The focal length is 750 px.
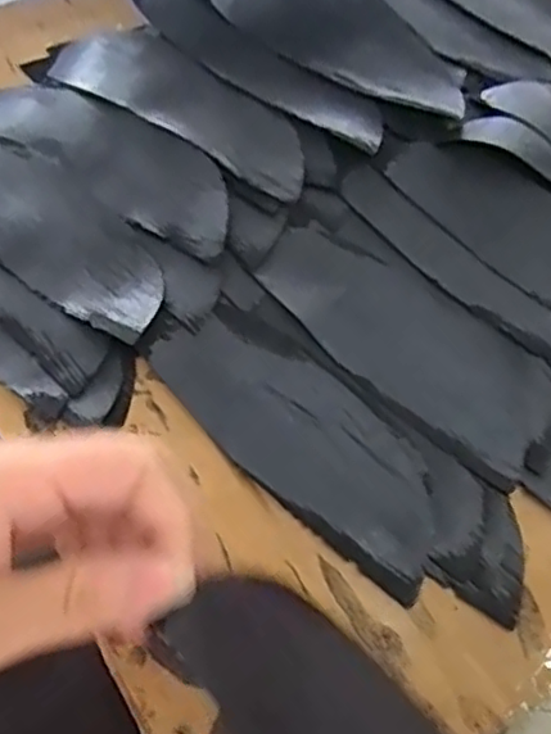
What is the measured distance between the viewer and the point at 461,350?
11.38 inches

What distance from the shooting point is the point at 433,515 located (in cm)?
25.6

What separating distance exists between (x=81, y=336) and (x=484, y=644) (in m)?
0.182

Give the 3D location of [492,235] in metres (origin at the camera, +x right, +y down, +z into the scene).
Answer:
(0.091, -0.055, 0.319)

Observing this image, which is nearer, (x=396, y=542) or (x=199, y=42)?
(x=396, y=542)

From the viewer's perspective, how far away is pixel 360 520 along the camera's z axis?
25.5 cm

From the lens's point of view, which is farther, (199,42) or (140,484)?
(199,42)

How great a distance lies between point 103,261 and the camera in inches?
12.02

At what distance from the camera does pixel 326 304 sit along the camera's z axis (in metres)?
0.298

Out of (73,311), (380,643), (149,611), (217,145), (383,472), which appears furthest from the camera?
(217,145)

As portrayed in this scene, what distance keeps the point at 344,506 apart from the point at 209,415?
6.0cm

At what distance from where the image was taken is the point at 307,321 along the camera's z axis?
295 millimetres

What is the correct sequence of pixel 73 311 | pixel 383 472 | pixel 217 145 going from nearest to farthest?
pixel 383 472, pixel 73 311, pixel 217 145

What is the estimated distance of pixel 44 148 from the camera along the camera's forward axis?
0.335 m

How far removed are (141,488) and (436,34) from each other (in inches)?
11.13

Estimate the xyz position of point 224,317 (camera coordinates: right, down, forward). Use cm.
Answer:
(-2.0, -1.9, 29.9)

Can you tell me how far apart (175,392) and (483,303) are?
0.126m

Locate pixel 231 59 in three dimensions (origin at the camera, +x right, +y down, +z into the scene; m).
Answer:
(-0.019, -0.138, 0.358)

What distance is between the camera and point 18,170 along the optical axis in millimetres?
330

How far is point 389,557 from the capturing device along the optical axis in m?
0.248

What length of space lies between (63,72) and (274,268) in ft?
0.465

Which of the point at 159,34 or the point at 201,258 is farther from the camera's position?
the point at 159,34

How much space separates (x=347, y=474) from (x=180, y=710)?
95 mm
